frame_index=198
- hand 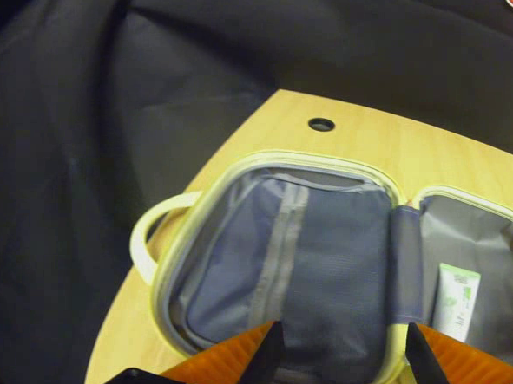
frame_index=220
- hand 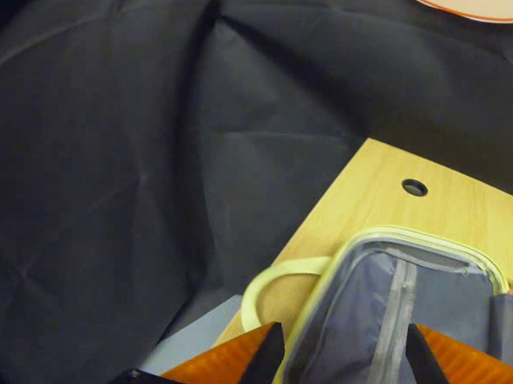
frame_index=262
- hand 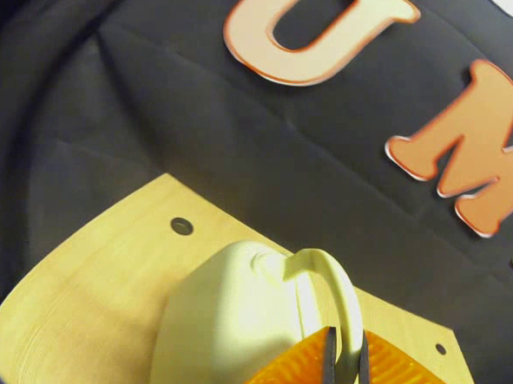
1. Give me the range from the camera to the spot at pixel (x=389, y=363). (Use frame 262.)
Around 0.078 meters.
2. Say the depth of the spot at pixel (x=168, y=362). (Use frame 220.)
About 0.918 meters from the camera.
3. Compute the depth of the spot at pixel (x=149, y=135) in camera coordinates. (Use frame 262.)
0.680 meters from the camera.
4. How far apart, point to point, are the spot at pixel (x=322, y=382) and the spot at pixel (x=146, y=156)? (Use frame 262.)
It comes to 0.739 meters.
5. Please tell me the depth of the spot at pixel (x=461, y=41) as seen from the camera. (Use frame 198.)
0.325 meters or so.
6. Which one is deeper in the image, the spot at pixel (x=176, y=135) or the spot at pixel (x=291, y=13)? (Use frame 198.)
The spot at pixel (x=176, y=135) is further.
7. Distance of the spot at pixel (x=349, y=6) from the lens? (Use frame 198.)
Looks like 0.379 meters.
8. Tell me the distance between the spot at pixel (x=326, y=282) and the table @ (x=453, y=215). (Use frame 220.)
About 0.321 meters.
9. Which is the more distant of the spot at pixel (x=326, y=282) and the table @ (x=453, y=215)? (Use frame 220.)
I think the table @ (x=453, y=215).
